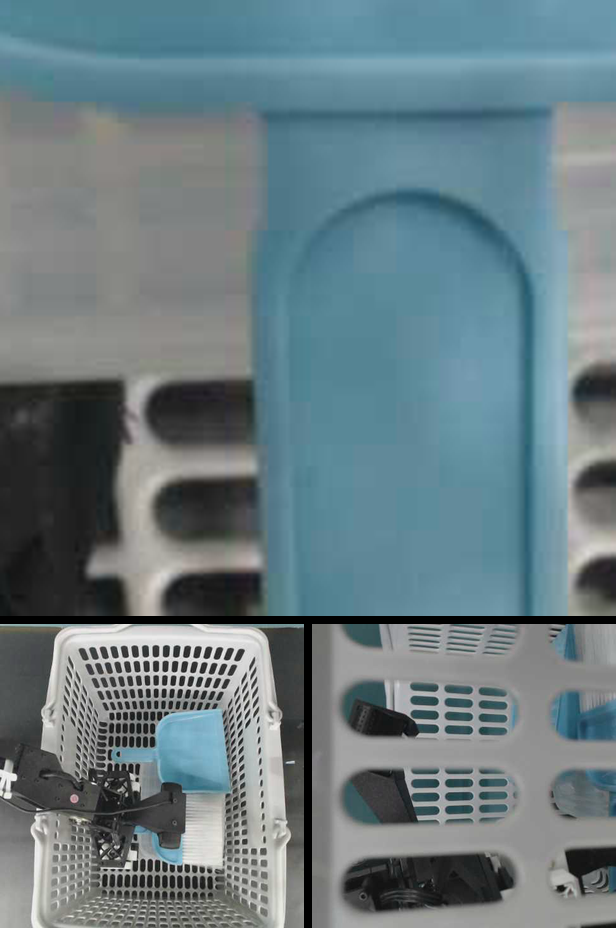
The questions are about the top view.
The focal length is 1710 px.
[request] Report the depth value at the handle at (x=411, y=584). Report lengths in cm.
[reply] 14.3 centimeters.
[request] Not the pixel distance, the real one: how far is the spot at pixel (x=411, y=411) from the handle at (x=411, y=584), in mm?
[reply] 15 millimeters.
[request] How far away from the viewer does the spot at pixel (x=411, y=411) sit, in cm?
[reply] 13.9 centimeters.
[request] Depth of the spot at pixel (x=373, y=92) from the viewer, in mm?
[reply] 130 millimeters.
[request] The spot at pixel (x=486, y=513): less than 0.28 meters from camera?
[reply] Yes.
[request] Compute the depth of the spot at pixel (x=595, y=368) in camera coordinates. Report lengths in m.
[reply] 0.229 meters.
